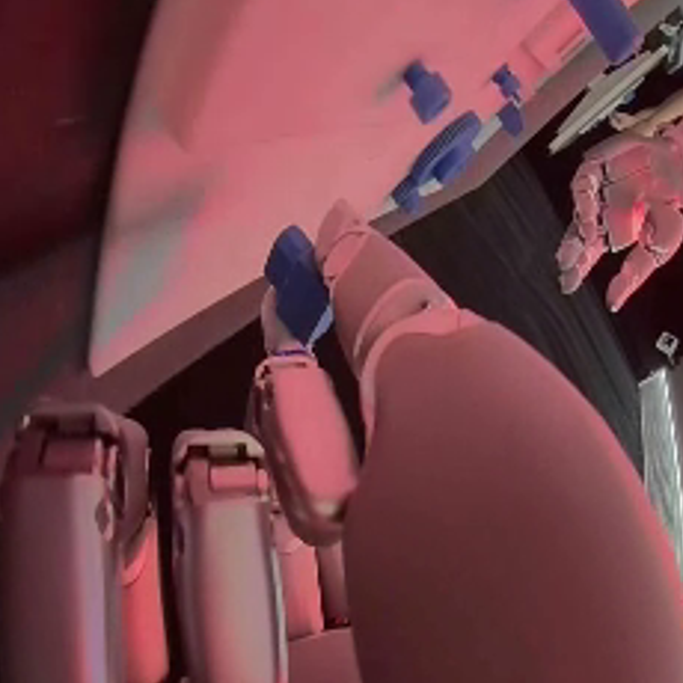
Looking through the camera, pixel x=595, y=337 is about 2.065 m away.
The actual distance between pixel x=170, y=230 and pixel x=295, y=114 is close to 0.055 m.
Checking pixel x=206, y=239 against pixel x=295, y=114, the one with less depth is pixel x=295, y=114.
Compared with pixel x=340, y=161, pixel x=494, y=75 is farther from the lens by 0.043 m.
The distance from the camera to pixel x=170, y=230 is 0.125 m.
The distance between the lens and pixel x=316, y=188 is 0.187 m.
